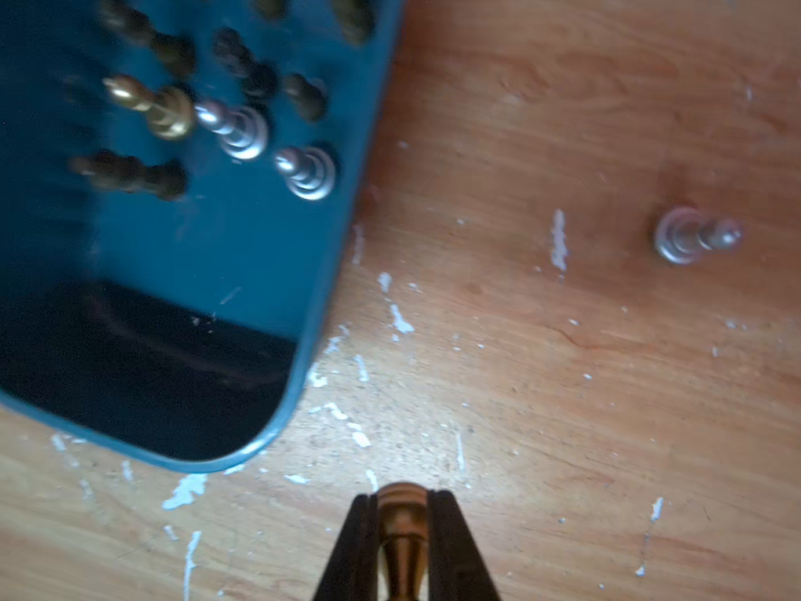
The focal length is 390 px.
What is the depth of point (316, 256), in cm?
20.9
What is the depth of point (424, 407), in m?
0.213
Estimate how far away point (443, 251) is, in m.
0.204
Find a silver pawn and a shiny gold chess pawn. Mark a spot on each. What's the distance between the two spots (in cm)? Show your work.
Silver pawn: pixel (688, 234), depth ~ 17.5 cm
Shiny gold chess pawn: pixel (166, 106), depth ~ 19.6 cm
Gap across the image ~ 25.5 cm
Depth gap = 19.6 - 17.5 = 2.1 cm
Total distance = sqrt(gap across the image**2 + depth gap**2) = sqrt(25.5**2 + 2.1**2) = 25.6 cm
